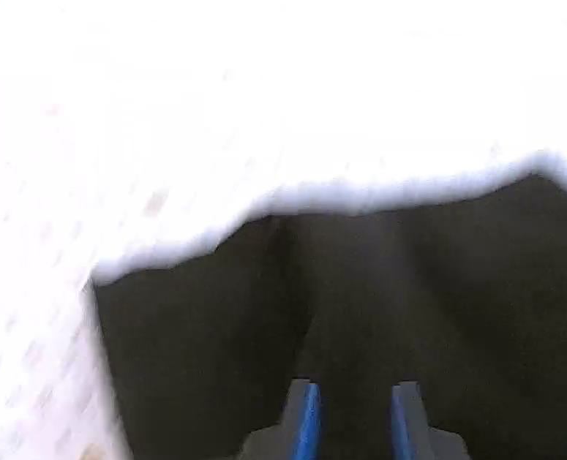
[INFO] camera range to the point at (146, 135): 0.47 metres
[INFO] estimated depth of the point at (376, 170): 0.45 metres
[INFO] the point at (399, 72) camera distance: 0.56 metres
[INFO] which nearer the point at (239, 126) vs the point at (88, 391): The point at (88, 391)
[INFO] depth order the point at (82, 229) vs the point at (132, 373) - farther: The point at (82, 229)
